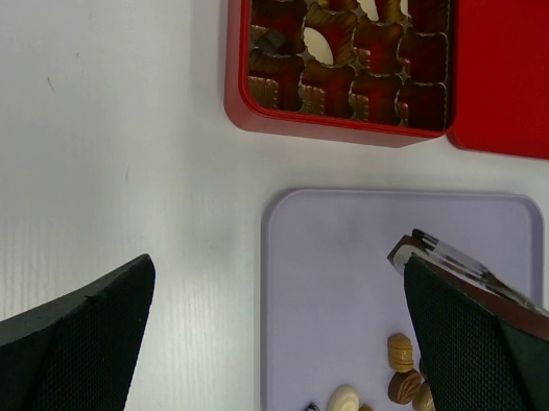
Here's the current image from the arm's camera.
The point at (x=307, y=270) is at a depth of 349 mm.
In terms of distance to the camera, between the point at (x=183, y=130) and the point at (x=538, y=185) the larger belongs to the point at (x=538, y=185).
Looking through the camera, the point at (x=220, y=377) is about 326 mm away.
The point at (x=538, y=185) and the point at (x=36, y=53) are 485 mm apart.
The range from the camera to the point at (x=36, y=53) is 294 mm.
